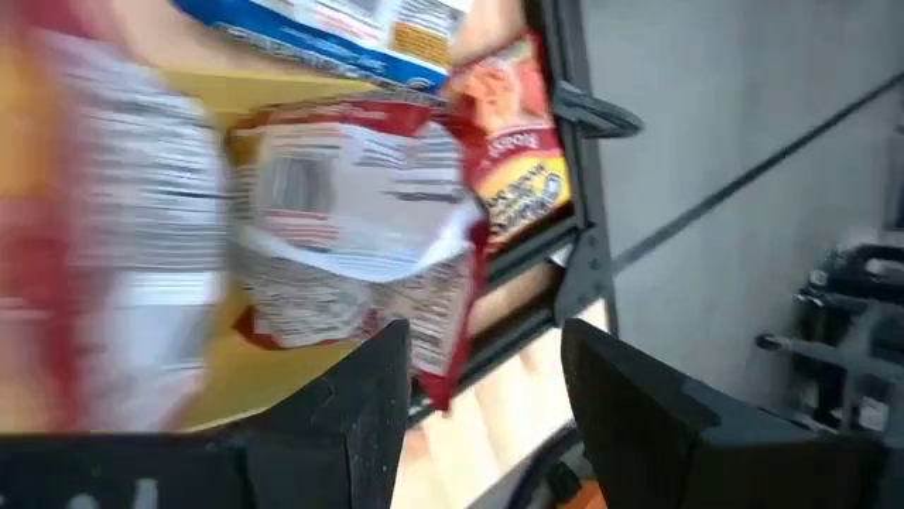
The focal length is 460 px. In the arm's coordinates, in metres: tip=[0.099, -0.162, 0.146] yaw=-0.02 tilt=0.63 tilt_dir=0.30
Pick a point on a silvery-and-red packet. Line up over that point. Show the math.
Silvery-and-red packet: at (353, 225)
Going straight down, the gripper lands at: (392, 291)
Error right in the picture ≈ -0.006 m
Error up in the picture ≈ 0.021 m
Picture right, in the arm's axes = (cos(yaw), sin(yaw)) = (cos(-0.02), sin(-0.02)) = (1.000, -0.020)
Picture up, in the arm's axes = (-sin(yaw), cos(yaw)) = (0.020, 1.000)
Move = error right · picture right + error up · picture up = -0.006 · (1.000, -0.020) + 0.021 · (0.020, 1.000) = (-0.006, 0.021) m
Target = tip + move = (0.099, -0.162) + (-0.006, 0.021) = (0.093, -0.141) m
Length of the move = √((-0.006)² + 0.021²) = 0.022 m
Lined up to begin with (within 0.02 m)? 0.022 ≥ 0.02, so no
